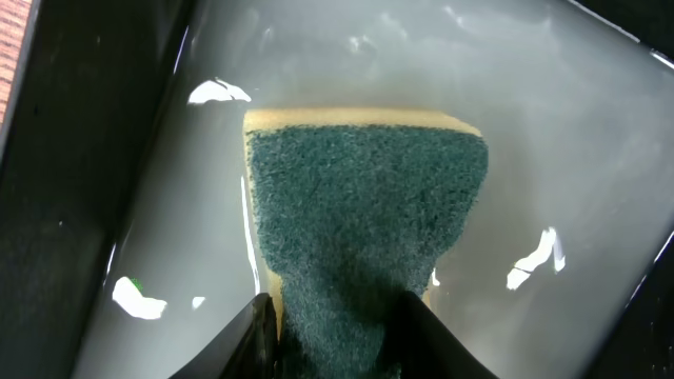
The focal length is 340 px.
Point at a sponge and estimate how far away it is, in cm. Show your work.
Location: (365, 174)
Opposite edges: (259, 243), (453, 243)
Apparent size = 453 - 259 = 194 px
Real size ≈ 4.6 cm
Depth = focal length * real size / apparent size = 340 * 4.6 / 194 = 8.1 cm
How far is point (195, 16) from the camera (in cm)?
8.9
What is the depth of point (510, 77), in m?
0.103
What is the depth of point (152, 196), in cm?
9.8
